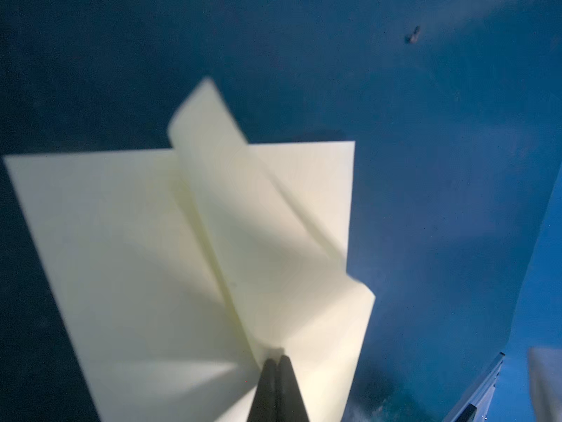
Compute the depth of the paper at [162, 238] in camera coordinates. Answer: about 67 mm
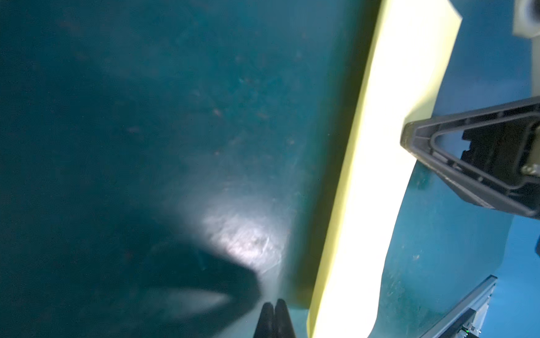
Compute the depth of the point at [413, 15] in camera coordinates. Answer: about 118 mm
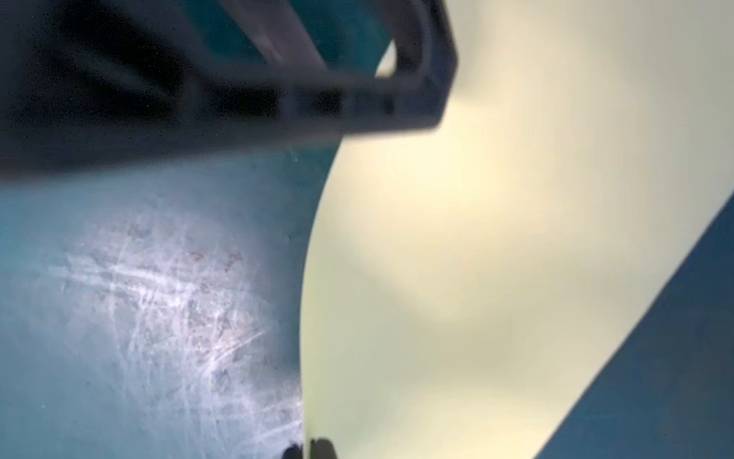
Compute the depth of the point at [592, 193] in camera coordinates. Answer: about 136 mm
